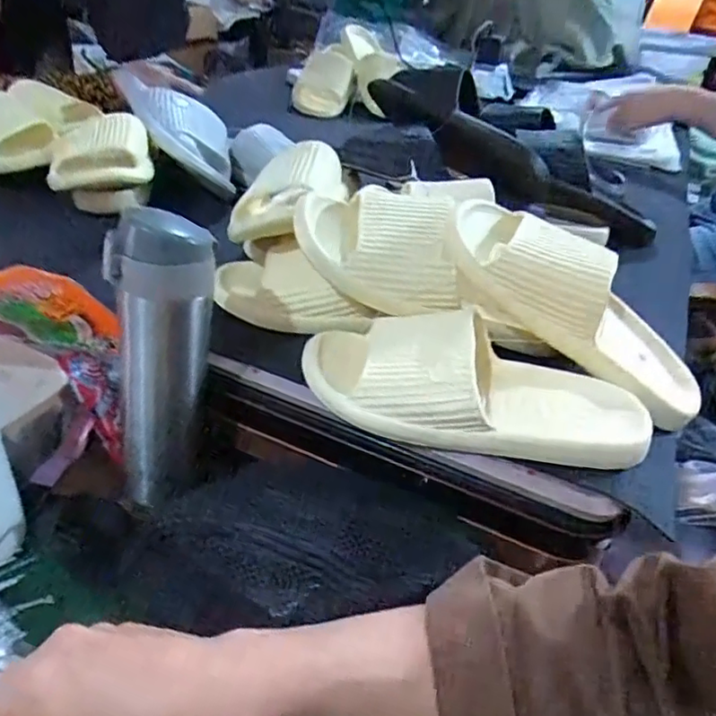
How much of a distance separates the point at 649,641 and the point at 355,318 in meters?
0.310

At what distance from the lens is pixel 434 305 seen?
489 mm

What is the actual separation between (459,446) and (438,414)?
1.16 inches

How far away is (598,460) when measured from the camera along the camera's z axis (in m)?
0.423

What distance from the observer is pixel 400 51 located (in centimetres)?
192.7

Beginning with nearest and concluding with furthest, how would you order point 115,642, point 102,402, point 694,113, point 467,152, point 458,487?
point 115,642
point 458,487
point 102,402
point 467,152
point 694,113

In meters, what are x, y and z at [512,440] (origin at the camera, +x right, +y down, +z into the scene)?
(0.106, 0.057, 0.420)

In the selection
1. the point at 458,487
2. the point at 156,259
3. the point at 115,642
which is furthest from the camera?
the point at 458,487

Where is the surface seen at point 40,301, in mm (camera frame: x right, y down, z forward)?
(-220, -40, 424)

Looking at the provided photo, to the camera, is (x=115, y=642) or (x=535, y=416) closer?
(x=115, y=642)

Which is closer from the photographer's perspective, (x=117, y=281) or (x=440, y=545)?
(x=117, y=281)

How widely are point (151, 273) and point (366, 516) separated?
0.793 ft

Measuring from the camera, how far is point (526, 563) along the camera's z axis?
1.458 feet

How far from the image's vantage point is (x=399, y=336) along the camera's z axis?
1.501 ft

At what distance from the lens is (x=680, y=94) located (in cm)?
107.5

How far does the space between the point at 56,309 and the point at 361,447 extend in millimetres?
243

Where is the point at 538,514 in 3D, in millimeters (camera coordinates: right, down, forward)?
(128, 111, 432)

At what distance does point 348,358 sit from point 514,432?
5.12 inches

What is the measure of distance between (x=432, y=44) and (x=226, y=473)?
1679mm

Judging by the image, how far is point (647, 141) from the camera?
3.872 ft

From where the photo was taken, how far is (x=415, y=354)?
439 millimetres

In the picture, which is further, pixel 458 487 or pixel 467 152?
pixel 467 152

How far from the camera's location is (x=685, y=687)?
11.03 inches
